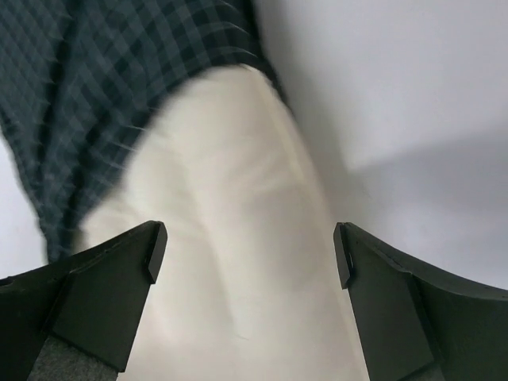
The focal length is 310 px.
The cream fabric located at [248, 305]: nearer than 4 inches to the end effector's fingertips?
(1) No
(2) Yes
2

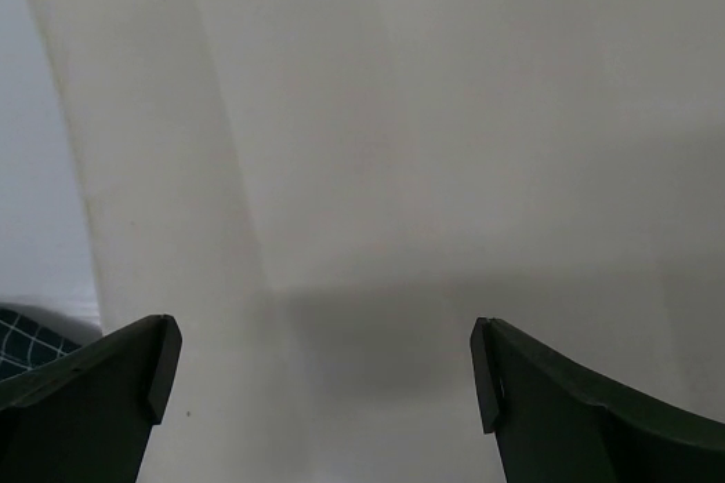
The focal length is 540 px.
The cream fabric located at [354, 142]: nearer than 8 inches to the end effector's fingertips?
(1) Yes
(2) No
1

